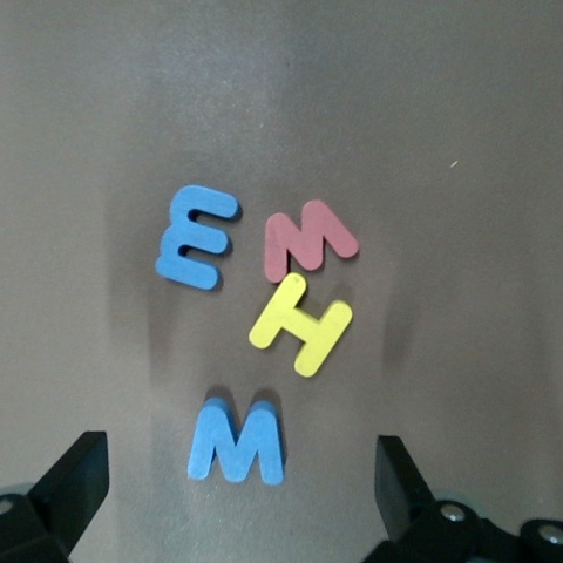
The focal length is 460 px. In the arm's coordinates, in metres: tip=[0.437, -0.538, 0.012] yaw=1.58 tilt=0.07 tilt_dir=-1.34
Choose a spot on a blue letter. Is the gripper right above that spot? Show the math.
Blue letter: pixel (216, 439)
Where the gripper would land: (246, 442)
Gap right in the picture ≈ -0.012 m
Gap up in the picture ≈ 0.001 m
Picture right, in the arm's axes = (cos(yaw), sin(yaw)) = (cos(1.58), sin(1.58)) = (-0.009, 1.000)
Picture up, in the arm's axes = (-sin(yaw), cos(yaw)) = (-1.000, -0.009)
Move = gap right × picture right + gap up × picture up = -0.012 × (-0.009, 1.000) + 0.001 × (-1.000, -0.009) = (-0.001, -0.012) m
Target = tip + move = (0.437, -0.538) + (-0.001, -0.012) = (0.436, -0.550) m
Distance to move = √((-0.001)² + (-0.012)²) = 0.012 m
Lined up (within 0.02 m)? 0.012 < 0.02, so yes
